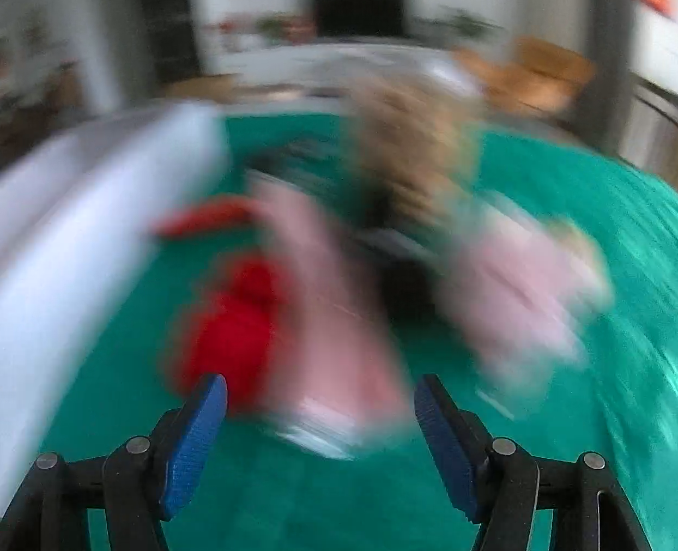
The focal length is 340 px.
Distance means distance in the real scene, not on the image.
- What is the direct line distance between the spot at pixel (371, 281) and the spot at pixel (540, 164)?
- Roughly 0.377 m.
- Estimate the true distance between the spot at pixel (118, 382) and the spot at pixel (413, 133).
- roughly 0.288 m
- Camera distance of the spot at pixel (137, 272)?
- Roughly 0.289 m from the viewpoint.
- How far apart, point to point, are the spot at pixel (163, 387) and the spot at pixel (137, 272)?
- ~0.141 m
- How far away from the viewer does the spot at pixel (163, 387) sit?
- The camera is 0.202 m from the spot at pixel (163, 387).
- How far off is the spot at pixel (118, 382) from whoever took this picture?
- Somewhere near 0.204 m.
- Which is nearer to us in this shot, the spot at pixel (540, 164) or the spot at pixel (413, 133)?
- That's the spot at pixel (413, 133).
- Which is further into the scene, the spot at pixel (503, 353) or the spot at pixel (371, 281)?
- The more distant is the spot at pixel (371, 281).
